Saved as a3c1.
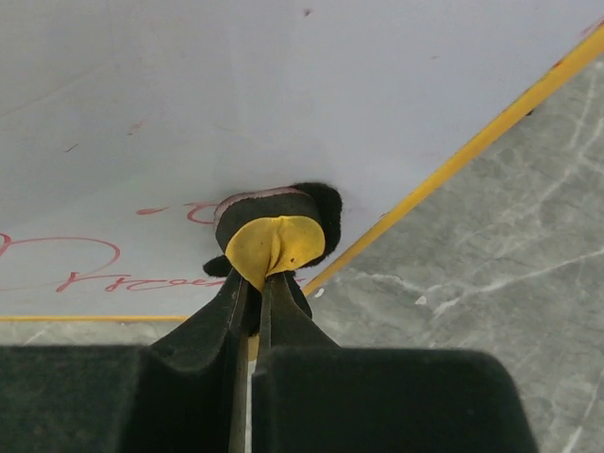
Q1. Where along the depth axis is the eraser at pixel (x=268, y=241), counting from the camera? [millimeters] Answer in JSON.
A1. {"value_mm": 126}

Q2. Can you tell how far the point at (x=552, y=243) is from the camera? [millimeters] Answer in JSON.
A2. {"value_mm": 313}

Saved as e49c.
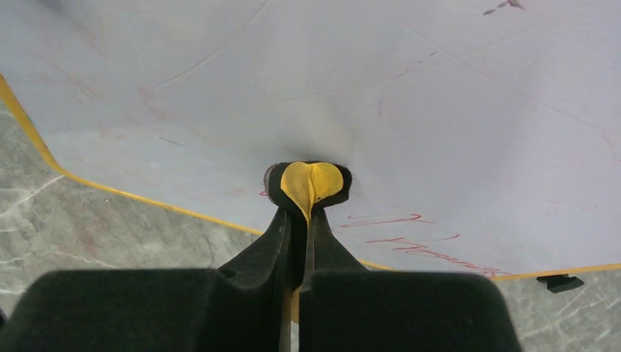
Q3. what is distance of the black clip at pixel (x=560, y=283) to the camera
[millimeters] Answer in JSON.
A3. {"value_mm": 327}

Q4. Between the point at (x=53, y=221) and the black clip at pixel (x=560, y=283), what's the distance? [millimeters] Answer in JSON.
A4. {"value_mm": 474}

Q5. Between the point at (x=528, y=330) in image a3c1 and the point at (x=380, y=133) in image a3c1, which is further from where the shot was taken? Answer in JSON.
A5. {"value": "point at (x=528, y=330) in image a3c1"}

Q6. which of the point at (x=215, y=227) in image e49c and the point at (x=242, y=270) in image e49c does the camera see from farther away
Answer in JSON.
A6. {"value": "point at (x=215, y=227) in image e49c"}

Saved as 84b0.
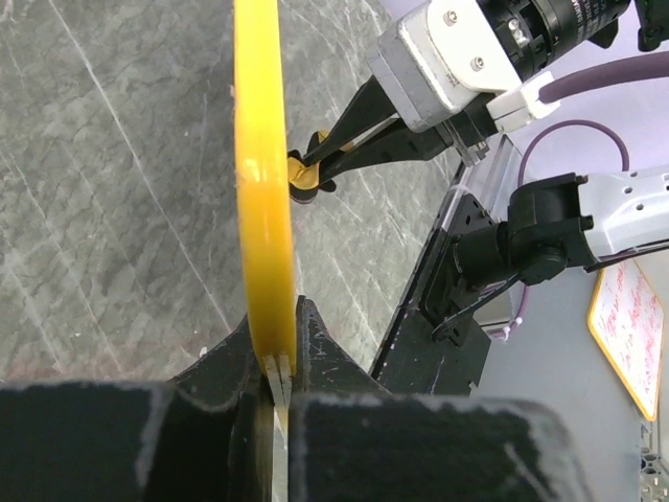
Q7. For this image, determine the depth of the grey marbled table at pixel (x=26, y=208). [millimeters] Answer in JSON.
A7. {"value_mm": 265}

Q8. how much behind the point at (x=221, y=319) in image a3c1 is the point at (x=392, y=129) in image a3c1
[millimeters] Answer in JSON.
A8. {"value_mm": 22}

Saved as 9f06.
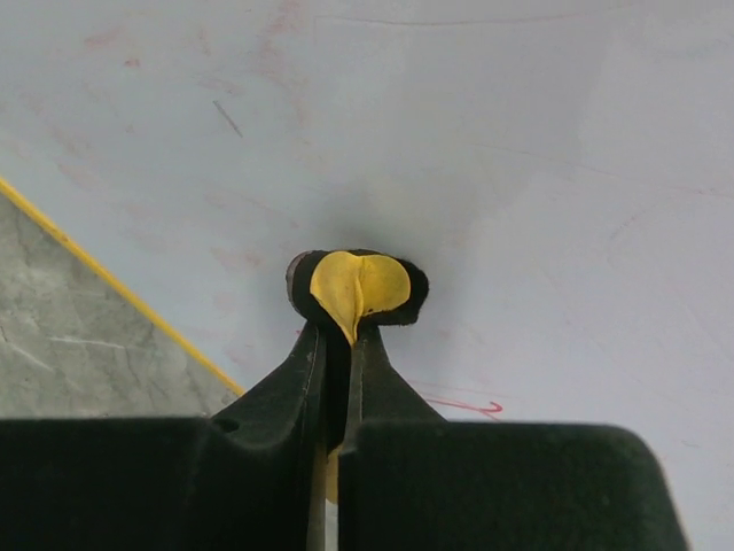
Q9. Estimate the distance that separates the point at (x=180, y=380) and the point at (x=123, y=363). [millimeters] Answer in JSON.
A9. {"value_mm": 28}

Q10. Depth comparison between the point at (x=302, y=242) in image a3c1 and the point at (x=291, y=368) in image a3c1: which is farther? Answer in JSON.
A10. {"value": "point at (x=302, y=242) in image a3c1"}

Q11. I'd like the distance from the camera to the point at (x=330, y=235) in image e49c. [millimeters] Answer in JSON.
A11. {"value_mm": 104}

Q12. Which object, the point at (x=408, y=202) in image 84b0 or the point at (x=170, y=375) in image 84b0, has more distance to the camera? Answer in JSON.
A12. {"value": "point at (x=408, y=202) in image 84b0"}

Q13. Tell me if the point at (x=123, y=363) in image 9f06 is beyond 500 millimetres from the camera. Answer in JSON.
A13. {"value": false}

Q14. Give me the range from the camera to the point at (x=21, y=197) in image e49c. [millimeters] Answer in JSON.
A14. {"value_mm": 240}

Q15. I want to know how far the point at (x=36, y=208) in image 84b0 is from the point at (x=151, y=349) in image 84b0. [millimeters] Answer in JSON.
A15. {"value_mm": 113}

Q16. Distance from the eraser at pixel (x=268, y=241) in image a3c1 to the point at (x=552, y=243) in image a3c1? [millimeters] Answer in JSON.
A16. {"value_mm": 270}

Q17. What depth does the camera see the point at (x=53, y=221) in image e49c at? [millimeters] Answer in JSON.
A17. {"value_mm": 246}

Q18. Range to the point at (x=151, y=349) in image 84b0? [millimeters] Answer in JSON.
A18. {"value_mm": 289}

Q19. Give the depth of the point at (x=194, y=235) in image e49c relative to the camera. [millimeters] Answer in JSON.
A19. {"value_mm": 269}

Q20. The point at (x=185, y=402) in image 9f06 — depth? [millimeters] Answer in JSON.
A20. {"value_mm": 250}

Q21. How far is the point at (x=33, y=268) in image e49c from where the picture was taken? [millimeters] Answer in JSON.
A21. {"value_mm": 248}

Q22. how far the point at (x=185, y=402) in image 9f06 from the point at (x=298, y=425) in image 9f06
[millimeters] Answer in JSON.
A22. {"value_mm": 197}

